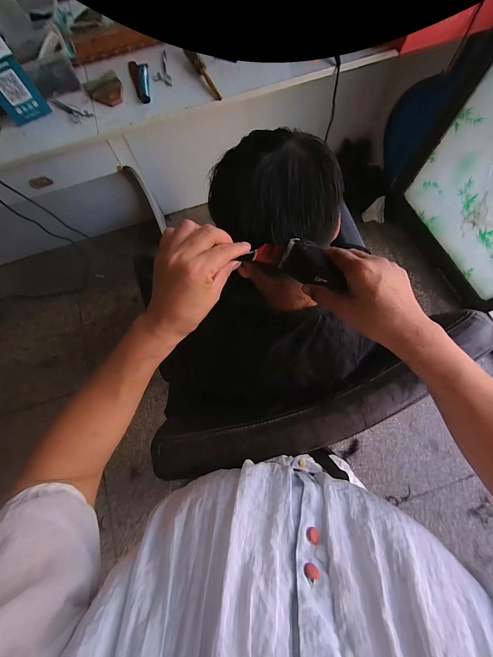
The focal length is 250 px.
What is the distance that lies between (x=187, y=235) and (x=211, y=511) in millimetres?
247

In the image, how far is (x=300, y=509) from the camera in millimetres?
220

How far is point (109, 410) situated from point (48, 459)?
0.226ft

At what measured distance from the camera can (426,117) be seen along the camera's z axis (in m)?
1.114

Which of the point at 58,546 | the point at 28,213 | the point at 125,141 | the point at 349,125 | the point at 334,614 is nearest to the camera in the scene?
the point at 334,614

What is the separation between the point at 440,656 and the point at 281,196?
1.190ft

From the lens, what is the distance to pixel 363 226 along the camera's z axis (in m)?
1.555

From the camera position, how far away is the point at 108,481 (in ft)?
3.886

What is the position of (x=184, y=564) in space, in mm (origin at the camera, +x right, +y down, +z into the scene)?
(-45, 172, 185)

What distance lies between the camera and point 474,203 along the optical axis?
43.97 inches

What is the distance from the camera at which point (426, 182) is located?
128.0 centimetres

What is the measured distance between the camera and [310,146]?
291mm

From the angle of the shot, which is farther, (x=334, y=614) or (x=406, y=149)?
(x=406, y=149)

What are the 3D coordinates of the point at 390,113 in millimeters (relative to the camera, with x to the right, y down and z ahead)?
(728, -1086, 1281)

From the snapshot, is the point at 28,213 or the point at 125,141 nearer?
the point at 28,213

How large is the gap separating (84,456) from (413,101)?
1699 mm

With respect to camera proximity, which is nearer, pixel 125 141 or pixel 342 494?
pixel 342 494

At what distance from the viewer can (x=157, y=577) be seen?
18.0cm

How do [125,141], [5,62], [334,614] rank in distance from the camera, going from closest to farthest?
1. [334,614]
2. [5,62]
3. [125,141]

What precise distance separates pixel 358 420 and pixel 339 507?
0.624 feet

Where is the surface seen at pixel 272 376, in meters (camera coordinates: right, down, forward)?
(0.044, 0.082, 0.430)

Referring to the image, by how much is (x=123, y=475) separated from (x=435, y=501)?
1.427 m

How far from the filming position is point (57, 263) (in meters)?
1.635
